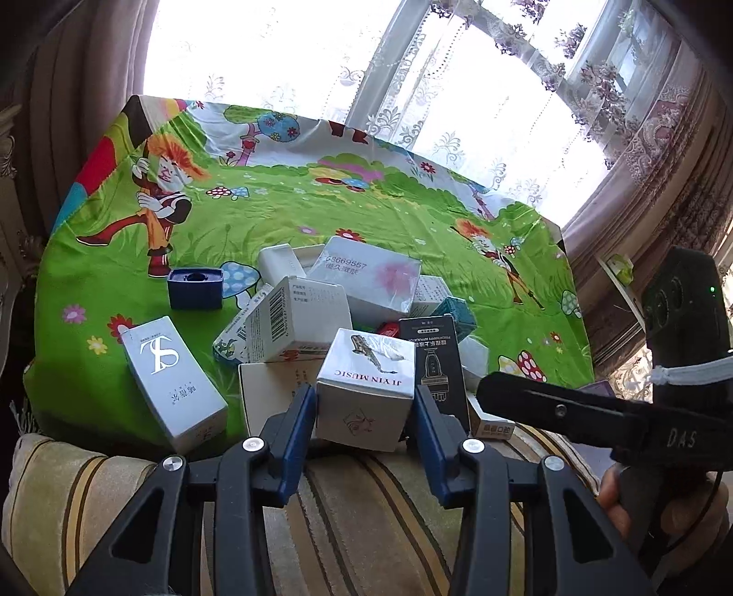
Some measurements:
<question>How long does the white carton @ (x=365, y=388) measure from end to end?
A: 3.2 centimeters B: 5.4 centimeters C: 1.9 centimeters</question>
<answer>B</answer>
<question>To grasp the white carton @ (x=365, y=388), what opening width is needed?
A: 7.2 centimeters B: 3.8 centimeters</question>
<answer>B</answer>
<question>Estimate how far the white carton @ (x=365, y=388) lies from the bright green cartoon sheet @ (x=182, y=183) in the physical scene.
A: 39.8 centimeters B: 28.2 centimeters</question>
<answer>A</answer>
